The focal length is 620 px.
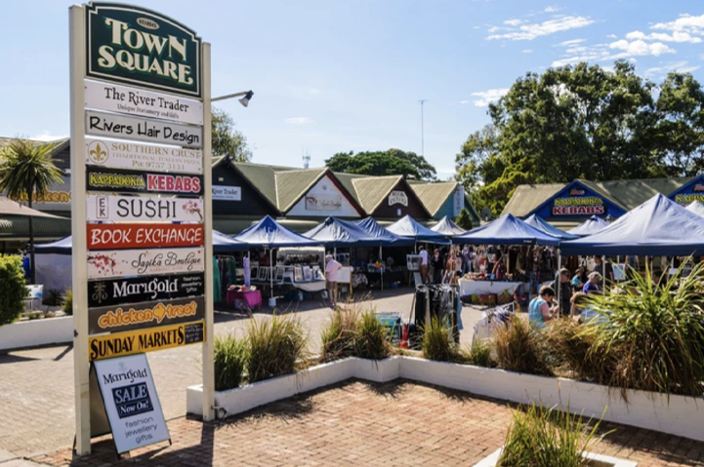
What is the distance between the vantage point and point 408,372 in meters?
9.34

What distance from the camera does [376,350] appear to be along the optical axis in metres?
9.44

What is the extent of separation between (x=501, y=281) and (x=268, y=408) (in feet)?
42.9

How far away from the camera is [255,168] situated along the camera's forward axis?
116ft

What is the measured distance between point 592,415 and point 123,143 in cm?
630

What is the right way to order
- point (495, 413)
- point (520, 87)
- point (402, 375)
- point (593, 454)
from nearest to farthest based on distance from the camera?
point (593, 454)
point (495, 413)
point (402, 375)
point (520, 87)

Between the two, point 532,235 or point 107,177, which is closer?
point 107,177

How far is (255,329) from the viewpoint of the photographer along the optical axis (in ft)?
27.3

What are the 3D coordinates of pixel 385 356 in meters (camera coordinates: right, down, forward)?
(0.51, 1.89, 9.47)

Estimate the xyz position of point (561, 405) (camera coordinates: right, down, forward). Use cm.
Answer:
(254, 208, 745)

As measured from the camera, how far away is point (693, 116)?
140 feet

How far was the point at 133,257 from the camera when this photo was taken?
6948 mm

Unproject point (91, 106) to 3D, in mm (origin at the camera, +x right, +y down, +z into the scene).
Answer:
(-2771, -1349, 6594)

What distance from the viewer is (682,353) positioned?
675 cm

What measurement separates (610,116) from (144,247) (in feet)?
131

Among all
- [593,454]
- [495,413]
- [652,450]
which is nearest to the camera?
[593,454]

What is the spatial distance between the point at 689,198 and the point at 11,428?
103 feet

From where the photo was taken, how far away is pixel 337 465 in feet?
19.6

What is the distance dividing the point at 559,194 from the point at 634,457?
96.3ft

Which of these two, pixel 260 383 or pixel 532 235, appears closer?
pixel 260 383

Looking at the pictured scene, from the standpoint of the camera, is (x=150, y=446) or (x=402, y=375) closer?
(x=150, y=446)

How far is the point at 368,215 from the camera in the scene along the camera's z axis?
116 feet

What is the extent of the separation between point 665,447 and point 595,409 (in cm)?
98
